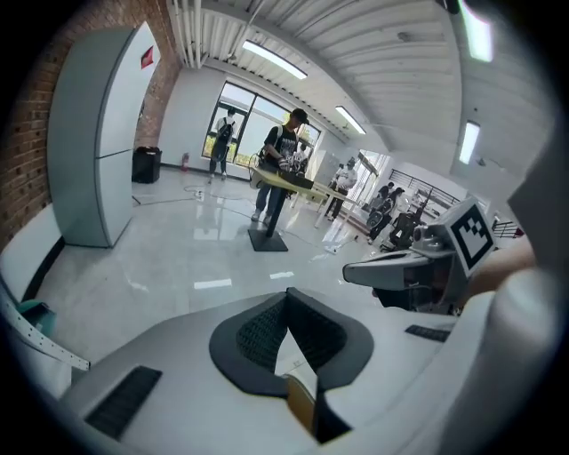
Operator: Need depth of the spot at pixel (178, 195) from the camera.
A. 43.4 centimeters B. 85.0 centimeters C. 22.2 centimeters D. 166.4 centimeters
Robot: D
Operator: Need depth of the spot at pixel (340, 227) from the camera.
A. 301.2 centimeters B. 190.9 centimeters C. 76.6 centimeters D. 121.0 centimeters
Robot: A
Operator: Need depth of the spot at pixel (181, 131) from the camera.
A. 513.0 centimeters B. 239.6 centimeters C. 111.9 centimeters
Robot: B
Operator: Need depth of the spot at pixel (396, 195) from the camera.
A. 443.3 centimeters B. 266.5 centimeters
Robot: B
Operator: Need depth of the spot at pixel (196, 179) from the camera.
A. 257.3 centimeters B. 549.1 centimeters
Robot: A
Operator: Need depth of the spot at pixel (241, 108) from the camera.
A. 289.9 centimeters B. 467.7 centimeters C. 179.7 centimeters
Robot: A
